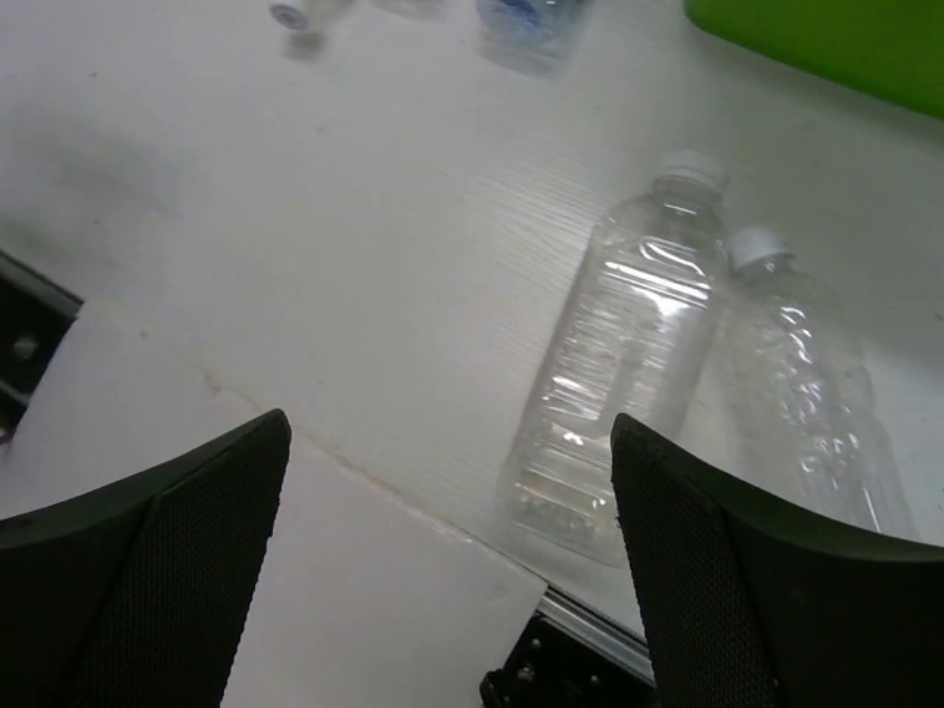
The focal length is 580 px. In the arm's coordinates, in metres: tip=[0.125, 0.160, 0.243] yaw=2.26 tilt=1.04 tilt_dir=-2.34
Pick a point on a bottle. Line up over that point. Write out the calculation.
Bottle: pixel (634, 332)
Going straight down, the gripper lands at: (534, 439)
Offset right in the picture ~ 0.065 m
Offset up in the picture ~ 0.068 m
Picture right, in the arm's axes = (cos(yaw), sin(yaw)) = (cos(2.26), sin(2.26)) = (-0.636, 0.772)
Picture up, in the arm's axes = (-sin(yaw), cos(yaw)) = (-0.772, -0.636)
Move = offset right * picture right + offset up * picture up = 0.065 * (-0.636, 0.772) + 0.068 * (-0.772, -0.636) = (-0.094, 0.007) m
Goal = tip + move = (0.125, 0.160) + (-0.094, 0.007) = (0.031, 0.167) m
Distance to move = sqrt((-0.094)**2 + 0.007**2) = 0.094 m
Lined up before the move (within 0.02 m)? 0.094 >= 0.02, so no
